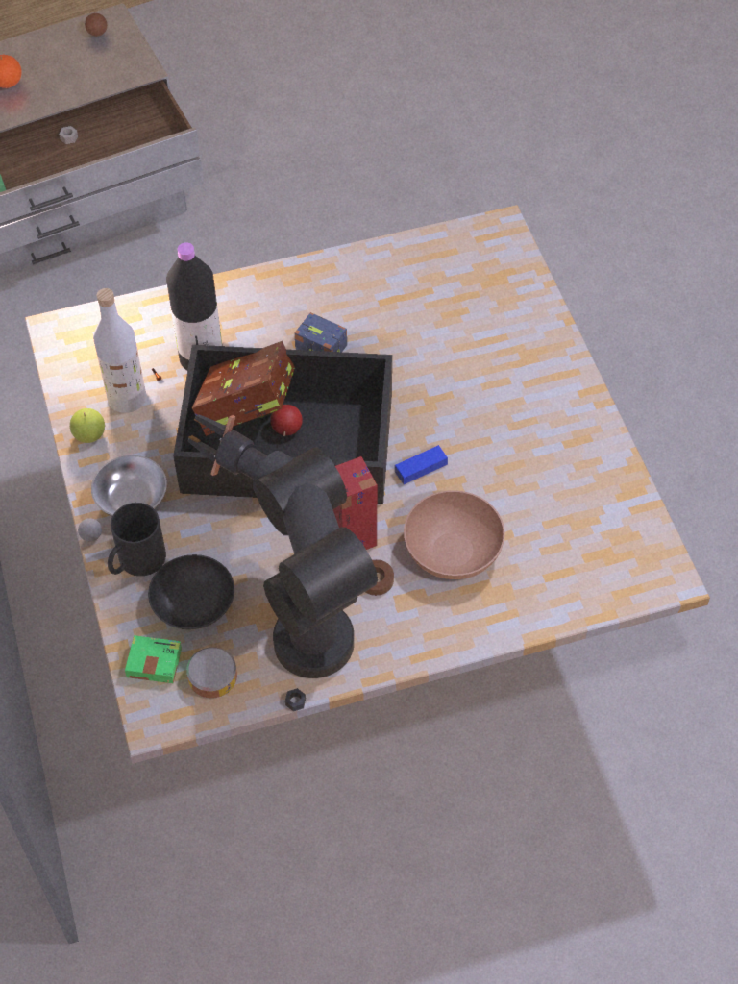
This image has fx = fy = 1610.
Operator: Does the bowl near column 191, row 592 lie farther from the camera than pixel column 33, row 413? Answer in JSON.
Robot: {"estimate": false}
Operator: How far is the box near column 245, row 386 from the bowl near column 191, row 592? Measure in m. Answer in JSON.
Robot: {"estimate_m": 0.38}
Operator: What distance is there between the nut near column 297, row 704 and pixel column 380, row 583? Measure in m. Answer in JSON.
Robot: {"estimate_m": 0.28}
Operator: Is the camera more than 4 m away from the nut near column 297, row 704? Answer in JSON.
Robot: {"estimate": false}
Operator: From the camera, how far is the box near column 245, row 386? Measure in m. Answer in JSON.
Robot: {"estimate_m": 2.88}
Operator: depth check: pixel column 152, row 501 vs pixel column 639, row 12, which is farther
Answer in JSON.
Robot: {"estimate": "pixel column 639, row 12"}
Operator: distance from camera to pixel column 380, row 583? Measure in m. Answer in JSON.
Robot: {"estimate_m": 2.87}
Operator: Along the viewing direction, how far away is pixel column 307, row 592? Measure in m. Answer in JSON.
Robot: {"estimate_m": 2.47}
